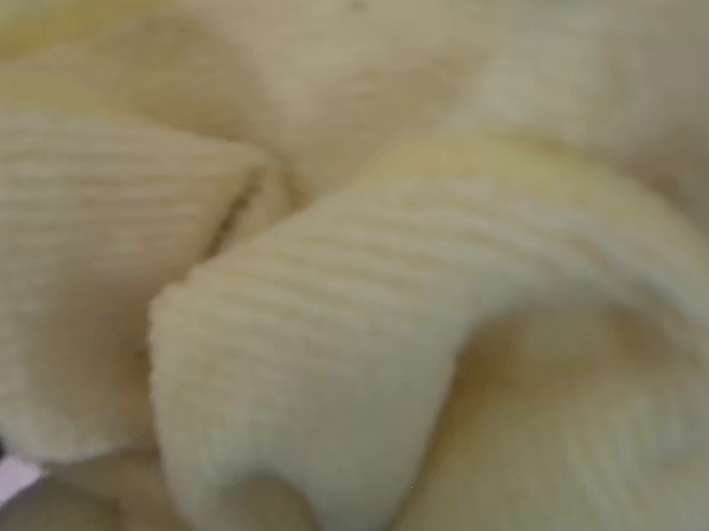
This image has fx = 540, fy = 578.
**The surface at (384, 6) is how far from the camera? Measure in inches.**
Approx. 2.1 inches.

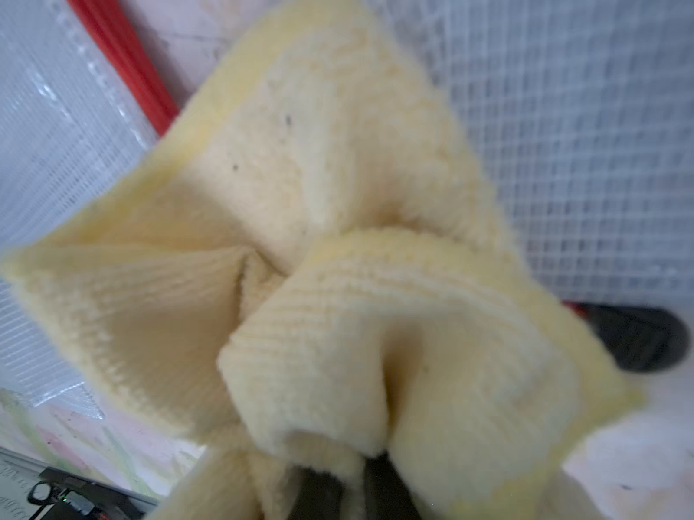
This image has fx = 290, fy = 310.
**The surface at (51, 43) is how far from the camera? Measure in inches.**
Approx. 3.0 inches.

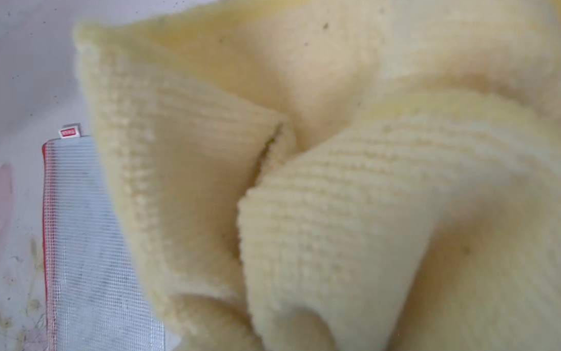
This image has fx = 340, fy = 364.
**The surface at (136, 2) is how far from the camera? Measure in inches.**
Approx. 13.8 inches.

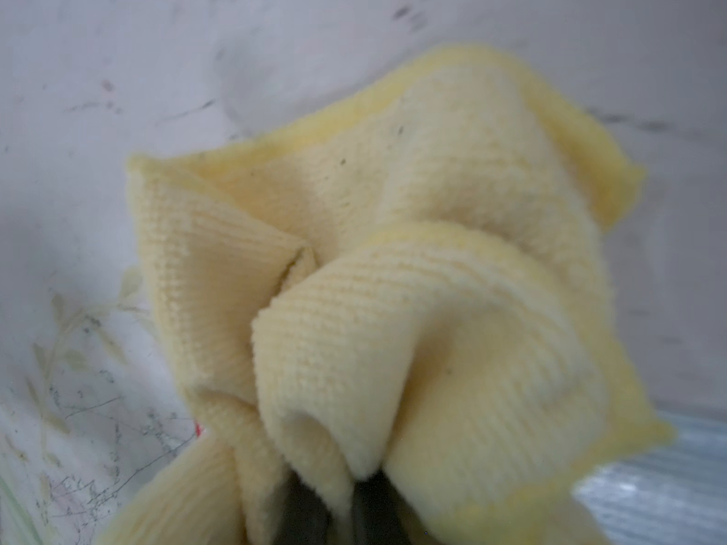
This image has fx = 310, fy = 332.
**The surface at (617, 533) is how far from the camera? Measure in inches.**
Approx. 3.5 inches.

